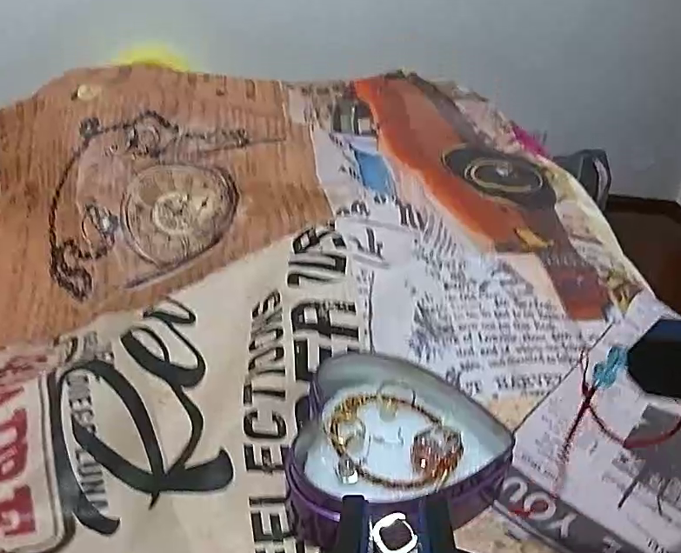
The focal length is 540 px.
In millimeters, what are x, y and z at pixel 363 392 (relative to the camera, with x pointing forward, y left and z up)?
(258, -11, -57)

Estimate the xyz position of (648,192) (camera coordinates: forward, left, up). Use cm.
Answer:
(199.5, -128.2, 41.0)

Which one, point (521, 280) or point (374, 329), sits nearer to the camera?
point (374, 329)

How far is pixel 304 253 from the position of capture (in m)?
0.398

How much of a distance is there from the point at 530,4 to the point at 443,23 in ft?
0.967

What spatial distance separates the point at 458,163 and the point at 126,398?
57.6 cm

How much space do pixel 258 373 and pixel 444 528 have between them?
7.86 inches

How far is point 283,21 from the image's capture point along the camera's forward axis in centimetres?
132.1

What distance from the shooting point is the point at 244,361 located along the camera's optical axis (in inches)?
12.00

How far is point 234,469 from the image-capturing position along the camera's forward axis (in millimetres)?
240

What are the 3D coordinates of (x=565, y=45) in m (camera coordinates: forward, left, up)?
(1.521, -0.694, 0.784)

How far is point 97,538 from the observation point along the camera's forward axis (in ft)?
0.692

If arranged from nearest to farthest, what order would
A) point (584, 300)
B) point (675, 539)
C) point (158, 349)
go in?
point (675, 539) → point (158, 349) → point (584, 300)

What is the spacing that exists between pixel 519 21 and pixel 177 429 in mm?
1590

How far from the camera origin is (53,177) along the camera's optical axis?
0.533m

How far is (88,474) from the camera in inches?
9.29

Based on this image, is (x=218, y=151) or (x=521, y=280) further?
(x=218, y=151)

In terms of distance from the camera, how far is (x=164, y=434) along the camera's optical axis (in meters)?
0.271

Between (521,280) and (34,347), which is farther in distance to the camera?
(34,347)

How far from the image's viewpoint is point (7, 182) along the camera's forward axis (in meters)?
0.552

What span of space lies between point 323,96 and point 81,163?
423 mm

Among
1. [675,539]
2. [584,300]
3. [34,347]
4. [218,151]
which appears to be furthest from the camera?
[218,151]

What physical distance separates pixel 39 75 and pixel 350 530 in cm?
149.4
